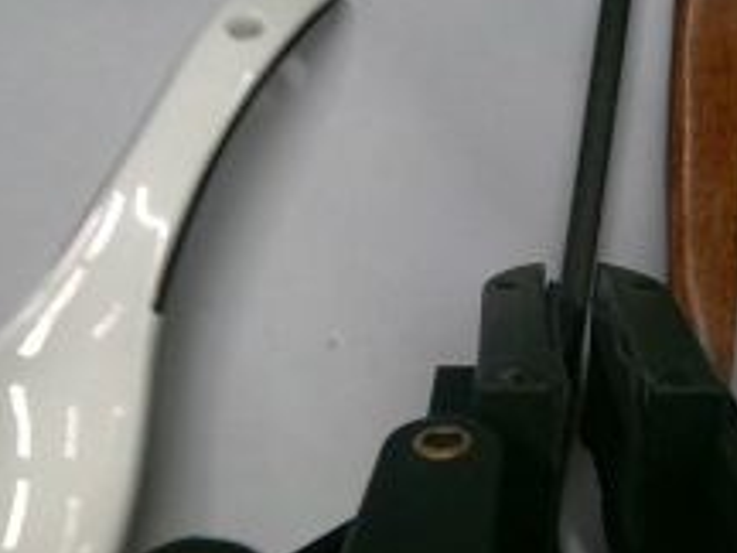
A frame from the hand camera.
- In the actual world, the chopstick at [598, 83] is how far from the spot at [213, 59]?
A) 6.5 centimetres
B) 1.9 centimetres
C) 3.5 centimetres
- A) 6.5 centimetres
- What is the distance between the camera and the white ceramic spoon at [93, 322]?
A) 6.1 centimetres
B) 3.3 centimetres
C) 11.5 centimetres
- C) 11.5 centimetres
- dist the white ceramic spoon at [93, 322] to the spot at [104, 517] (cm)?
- 2.7 centimetres
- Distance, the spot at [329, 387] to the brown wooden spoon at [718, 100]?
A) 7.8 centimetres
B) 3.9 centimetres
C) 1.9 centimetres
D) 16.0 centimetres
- A) 7.8 centimetres
